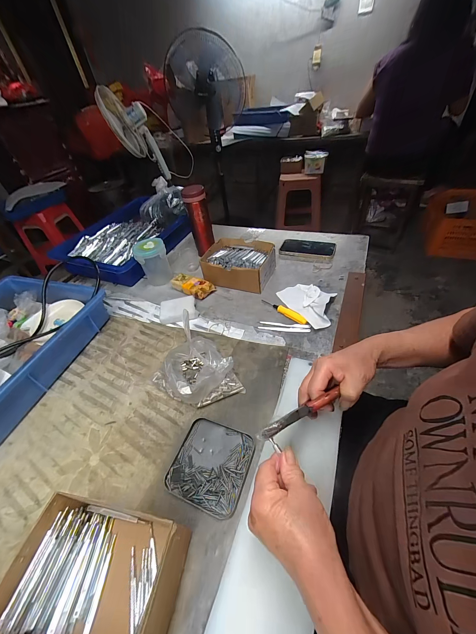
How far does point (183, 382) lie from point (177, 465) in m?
0.113

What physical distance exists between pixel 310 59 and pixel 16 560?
2.005m

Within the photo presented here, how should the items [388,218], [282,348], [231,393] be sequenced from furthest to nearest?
[388,218] > [282,348] > [231,393]

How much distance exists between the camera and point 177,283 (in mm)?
618

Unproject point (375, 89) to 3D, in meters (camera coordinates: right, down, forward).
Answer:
(0.619, -1.025, 1.116)

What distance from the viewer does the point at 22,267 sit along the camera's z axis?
1772mm

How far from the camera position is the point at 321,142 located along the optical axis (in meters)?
1.429

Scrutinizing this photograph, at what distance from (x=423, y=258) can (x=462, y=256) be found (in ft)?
0.616

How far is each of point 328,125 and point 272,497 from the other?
1754 mm

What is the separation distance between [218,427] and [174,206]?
0.655 meters

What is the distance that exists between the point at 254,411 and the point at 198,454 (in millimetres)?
102

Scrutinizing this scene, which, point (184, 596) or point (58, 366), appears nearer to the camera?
point (184, 596)

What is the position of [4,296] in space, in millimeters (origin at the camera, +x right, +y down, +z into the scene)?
(-548, -49, 582)

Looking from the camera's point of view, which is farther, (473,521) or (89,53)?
(89,53)

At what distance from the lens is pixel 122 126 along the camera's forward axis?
1463 mm

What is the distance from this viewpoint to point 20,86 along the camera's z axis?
1385 millimetres

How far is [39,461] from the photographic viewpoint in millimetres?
371

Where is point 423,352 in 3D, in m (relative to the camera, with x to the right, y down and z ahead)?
(0.248, 0.048, 0.330)

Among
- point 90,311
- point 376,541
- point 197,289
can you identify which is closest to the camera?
point 376,541

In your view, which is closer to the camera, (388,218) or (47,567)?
(47,567)

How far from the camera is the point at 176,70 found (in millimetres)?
1364

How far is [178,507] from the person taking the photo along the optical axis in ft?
1.016

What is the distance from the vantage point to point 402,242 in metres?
1.479
